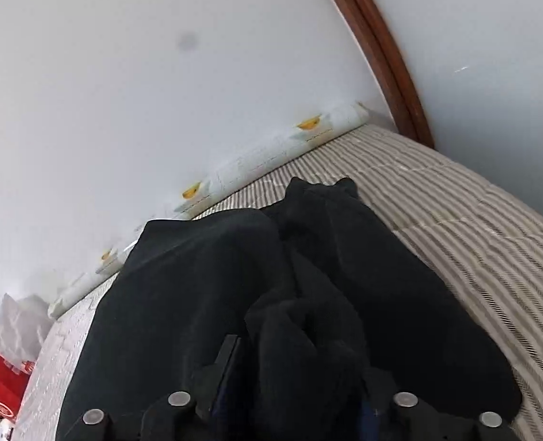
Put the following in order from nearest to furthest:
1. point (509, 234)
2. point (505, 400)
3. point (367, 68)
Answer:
1. point (505, 400)
2. point (509, 234)
3. point (367, 68)

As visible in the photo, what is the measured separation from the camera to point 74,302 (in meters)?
0.54

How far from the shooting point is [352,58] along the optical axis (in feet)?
1.50

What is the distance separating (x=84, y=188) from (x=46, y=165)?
9.6 cm

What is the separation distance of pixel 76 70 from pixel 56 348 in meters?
0.52

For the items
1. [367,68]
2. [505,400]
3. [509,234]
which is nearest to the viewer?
[505,400]

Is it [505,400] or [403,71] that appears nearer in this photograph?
[505,400]

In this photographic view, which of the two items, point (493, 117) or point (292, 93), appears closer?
point (493, 117)

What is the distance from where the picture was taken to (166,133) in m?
0.47

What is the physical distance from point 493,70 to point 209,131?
0.45 m

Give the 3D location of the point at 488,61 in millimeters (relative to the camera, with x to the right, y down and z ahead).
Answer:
(293, -248, 293)

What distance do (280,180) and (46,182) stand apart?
446mm

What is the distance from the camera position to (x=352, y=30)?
430 millimetres

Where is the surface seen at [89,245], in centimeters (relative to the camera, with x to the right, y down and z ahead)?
(-37.9, 3.3, 53.4)

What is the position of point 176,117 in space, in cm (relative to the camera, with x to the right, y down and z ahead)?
(-15.6, -17.7, 45.9)

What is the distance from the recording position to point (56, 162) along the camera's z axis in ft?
1.44

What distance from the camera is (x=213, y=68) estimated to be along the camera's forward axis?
42.9 cm

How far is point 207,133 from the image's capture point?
0.48 m

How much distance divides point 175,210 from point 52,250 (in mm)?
318

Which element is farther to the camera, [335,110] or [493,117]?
[335,110]

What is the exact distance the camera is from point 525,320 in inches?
4.72

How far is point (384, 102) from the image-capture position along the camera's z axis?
0.50m

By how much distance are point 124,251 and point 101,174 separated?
155 mm
